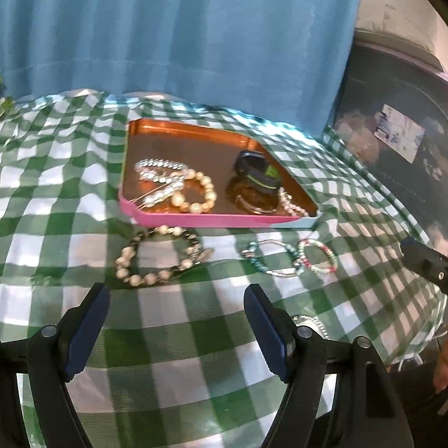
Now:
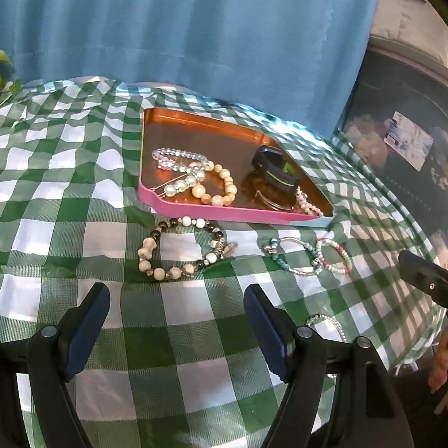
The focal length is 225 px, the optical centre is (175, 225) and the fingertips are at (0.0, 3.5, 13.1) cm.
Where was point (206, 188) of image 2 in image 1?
[186, 196]
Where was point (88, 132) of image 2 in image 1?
[74, 148]
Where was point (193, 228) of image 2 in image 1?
[170, 236]
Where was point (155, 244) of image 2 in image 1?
[133, 252]
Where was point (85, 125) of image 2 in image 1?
[72, 141]
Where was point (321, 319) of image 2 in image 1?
[301, 320]
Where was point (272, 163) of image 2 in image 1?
[254, 167]
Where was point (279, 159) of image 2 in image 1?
[261, 162]
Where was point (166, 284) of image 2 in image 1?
[143, 289]
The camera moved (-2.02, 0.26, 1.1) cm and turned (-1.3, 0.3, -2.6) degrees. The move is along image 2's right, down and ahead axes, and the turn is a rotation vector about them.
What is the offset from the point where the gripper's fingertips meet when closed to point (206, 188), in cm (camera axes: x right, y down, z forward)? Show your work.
Same point in image 1: (186, 196)
Lens distortion: small
Without the rotation = (186, 196) rotated by (1.3, -0.3, 2.6) degrees = (186, 191)
Shift in x = 186 − 206 = -20 px
Pixels from centre = 186 − 175 = 11 px
Depth = (focal length × move right − pixels from centre × move ahead) ÷ shift = (225 × (-2.02) − 11 × 1.1) ÷ (-20) = (-454.5 − 12.1) ÷ (-20) = -466.6 ÷ (-20) = 23.3 cm
Right of the camera ≈ 3.3 cm
Down from the camera ≈ -4.0 cm
Offset = (right, down, depth) − fingertips = (3.3, -4.0, 23.3) − (0.0, 3.5, 13.1) = (3.3, -7.5, 10.2) cm
Between the fingers? no
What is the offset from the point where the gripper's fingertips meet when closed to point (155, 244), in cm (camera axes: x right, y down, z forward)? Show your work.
Same point in image 1: (133, 252)
Lens distortion: small
Without the rotation = (133, 252) rotated by (1.3, -0.3, 2.6) degrees = (131, 245)
Shift in x = 131 − 155 = -24 px
Pixels from centre = 131 − 175 = -44 px
Depth = (focal length × move right − pixels from centre × move ahead) ÷ shift = (225 × (-2.02) − (-44) × 1.1) ÷ (-24) = (-454.5 − (-48.4)) ÷ (-24) = -406.1 ÷ (-24) = 16.9 cm
Right of the camera = (x − centre x) × depth ÷ focal length = (155 − 175) × 16.9 ÷ 225 = -1.5 cm
Down from the camera = (y − centre y) × depth ÷ focal length = (244 − 225) × 16.9 ÷ 225 = 1.4 cm
Offset = (right, down, depth) − fingertips = (-1.5, 1.4, 16.9) − (0.0, 3.5, 13.1) = (-1.5, -2.1, 3.8) cm
Between the fingers? no
